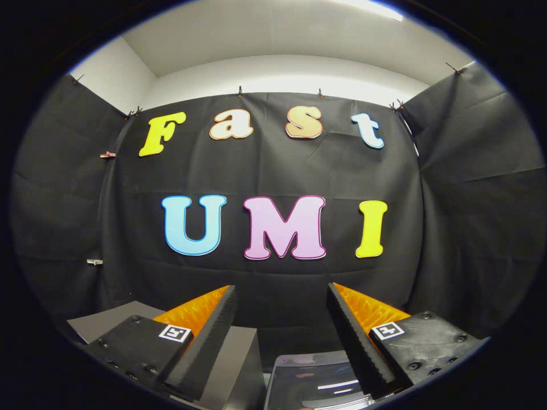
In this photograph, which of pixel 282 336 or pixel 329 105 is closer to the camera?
pixel 282 336

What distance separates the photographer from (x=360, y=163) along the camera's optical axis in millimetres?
819

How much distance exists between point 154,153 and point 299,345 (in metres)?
1.376

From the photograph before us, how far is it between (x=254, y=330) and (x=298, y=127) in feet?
3.133

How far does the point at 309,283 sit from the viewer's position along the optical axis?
28.57 inches

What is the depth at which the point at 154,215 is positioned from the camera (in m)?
0.791

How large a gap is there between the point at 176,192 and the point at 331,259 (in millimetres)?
790

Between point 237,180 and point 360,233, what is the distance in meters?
0.609

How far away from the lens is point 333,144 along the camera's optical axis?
83.9 centimetres

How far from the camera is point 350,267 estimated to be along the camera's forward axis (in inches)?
28.79

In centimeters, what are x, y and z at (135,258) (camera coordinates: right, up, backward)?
(-74.4, -31.6, -75.8)

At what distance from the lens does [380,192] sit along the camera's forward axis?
78.7cm

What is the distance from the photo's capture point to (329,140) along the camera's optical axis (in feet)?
2.769

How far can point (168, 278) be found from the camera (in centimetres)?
74.1

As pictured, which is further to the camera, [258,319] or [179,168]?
[179,168]

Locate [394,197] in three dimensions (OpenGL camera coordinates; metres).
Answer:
(0.591, 0.050, -0.782)
